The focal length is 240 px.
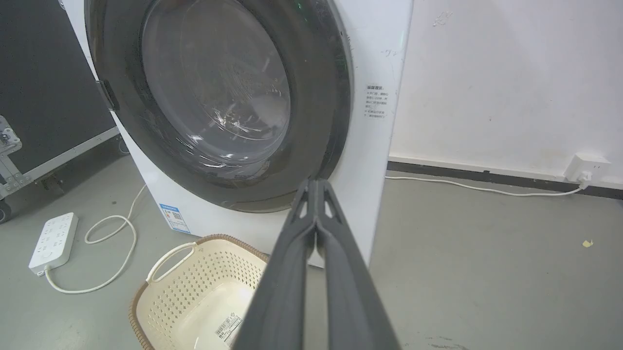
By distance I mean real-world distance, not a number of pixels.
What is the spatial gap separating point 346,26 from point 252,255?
478mm

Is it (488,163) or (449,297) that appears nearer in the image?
(449,297)

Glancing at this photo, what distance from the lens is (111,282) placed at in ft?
2.121

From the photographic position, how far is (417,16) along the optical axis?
71.2 centimetres

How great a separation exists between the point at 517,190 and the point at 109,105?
1.265 meters

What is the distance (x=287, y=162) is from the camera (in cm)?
40.7

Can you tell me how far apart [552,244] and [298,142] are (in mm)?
841

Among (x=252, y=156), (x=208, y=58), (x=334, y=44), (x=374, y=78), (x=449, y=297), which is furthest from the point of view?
(x=449, y=297)

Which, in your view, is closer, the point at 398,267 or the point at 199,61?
the point at 199,61

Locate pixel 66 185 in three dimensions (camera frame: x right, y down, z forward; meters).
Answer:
(-1.137, 0.057, 1.068)

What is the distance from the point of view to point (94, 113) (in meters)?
1.037

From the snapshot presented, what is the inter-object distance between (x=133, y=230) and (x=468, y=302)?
1031 millimetres

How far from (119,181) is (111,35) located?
906 millimetres

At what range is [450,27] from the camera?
27.59 inches

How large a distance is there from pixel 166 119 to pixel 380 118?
1.418 ft

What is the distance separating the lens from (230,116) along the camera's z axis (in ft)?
1.585

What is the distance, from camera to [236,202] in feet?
1.648

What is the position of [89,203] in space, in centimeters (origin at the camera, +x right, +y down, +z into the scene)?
(-90.2, 12.6, 94.5)

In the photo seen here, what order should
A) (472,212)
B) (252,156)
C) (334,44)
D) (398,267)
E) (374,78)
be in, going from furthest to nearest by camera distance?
(472,212), (398,267), (252,156), (374,78), (334,44)

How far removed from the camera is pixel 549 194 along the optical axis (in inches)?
32.96

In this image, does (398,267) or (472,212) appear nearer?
(398,267)

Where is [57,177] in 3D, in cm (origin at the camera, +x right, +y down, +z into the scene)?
(-110.2, 2.0, 99.4)

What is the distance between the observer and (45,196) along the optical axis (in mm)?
1002
